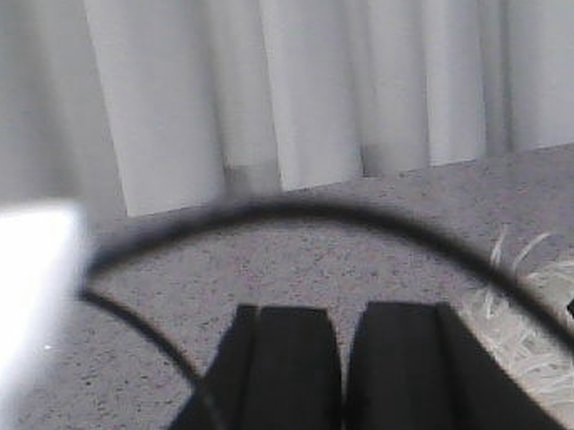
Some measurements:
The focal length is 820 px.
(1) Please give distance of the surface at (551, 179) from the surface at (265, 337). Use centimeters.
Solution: 57.8
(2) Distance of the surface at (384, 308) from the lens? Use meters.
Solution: 0.119
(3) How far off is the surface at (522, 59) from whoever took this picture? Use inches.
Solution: 27.4
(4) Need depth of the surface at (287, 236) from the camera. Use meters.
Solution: 0.623
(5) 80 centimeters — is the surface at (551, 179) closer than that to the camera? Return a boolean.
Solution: true
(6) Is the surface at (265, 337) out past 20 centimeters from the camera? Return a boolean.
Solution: false
